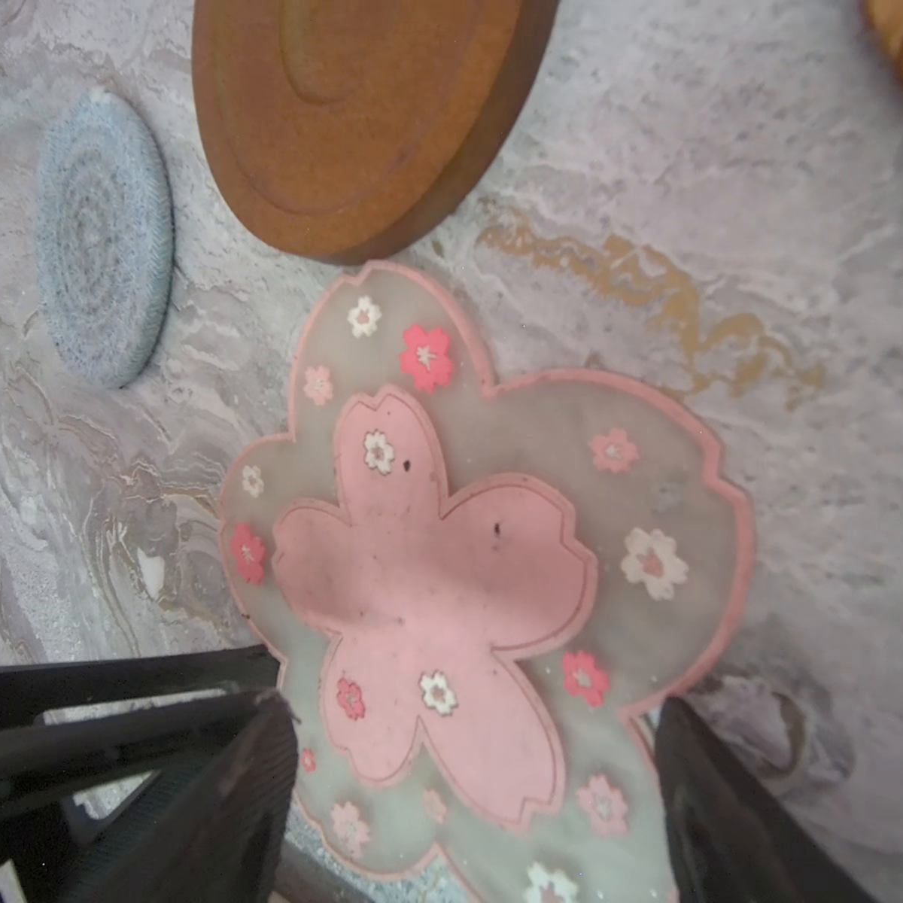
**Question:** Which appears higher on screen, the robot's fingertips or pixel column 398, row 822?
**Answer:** the robot's fingertips

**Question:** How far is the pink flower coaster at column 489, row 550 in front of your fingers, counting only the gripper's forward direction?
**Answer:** 2.9 centimetres

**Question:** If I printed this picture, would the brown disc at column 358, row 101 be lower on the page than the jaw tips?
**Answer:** no

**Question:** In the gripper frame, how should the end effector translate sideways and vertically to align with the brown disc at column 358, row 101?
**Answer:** left 2.4 centimetres and up 10.0 centimetres

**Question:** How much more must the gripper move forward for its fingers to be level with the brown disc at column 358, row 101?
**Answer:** 7.5 centimetres

